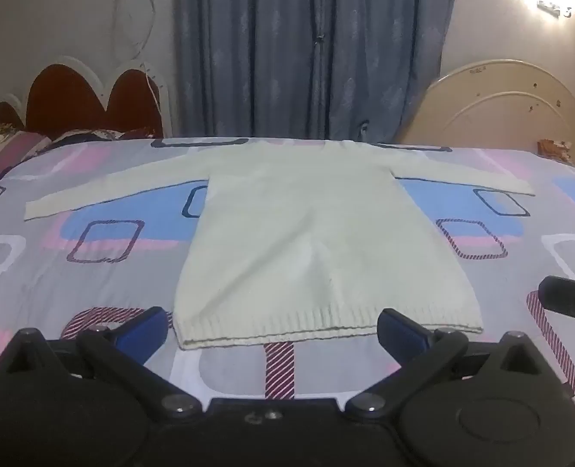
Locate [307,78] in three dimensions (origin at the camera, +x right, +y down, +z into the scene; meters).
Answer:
(0.102, -0.757, 1.446)

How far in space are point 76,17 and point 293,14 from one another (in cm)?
118.7

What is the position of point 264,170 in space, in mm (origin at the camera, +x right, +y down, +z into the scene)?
(-45, -123, 619)

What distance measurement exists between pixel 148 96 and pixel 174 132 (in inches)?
9.76

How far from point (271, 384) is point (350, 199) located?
354mm

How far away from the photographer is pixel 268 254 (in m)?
0.416

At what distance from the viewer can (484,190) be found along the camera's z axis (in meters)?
0.604

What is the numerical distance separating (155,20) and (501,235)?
5.613 ft

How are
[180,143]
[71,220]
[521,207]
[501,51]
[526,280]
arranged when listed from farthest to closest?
[501,51], [180,143], [521,207], [71,220], [526,280]

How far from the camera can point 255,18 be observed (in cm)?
123.8

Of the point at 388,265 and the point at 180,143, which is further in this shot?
the point at 180,143

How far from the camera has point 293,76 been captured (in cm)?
143.4

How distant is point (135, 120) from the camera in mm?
1482

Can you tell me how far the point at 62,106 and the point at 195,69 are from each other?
824mm

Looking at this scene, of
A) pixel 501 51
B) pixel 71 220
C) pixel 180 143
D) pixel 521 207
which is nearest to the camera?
pixel 71 220

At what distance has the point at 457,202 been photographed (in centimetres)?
56.2

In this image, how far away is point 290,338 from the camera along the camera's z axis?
0.300 meters

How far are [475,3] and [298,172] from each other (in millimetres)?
1543

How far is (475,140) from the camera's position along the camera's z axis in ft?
5.150

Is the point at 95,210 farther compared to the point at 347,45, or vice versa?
the point at 347,45

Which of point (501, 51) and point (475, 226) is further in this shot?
point (501, 51)

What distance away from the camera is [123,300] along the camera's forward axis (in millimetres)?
352

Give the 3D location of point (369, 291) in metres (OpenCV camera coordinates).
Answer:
(0.092, 0.065, 0.350)
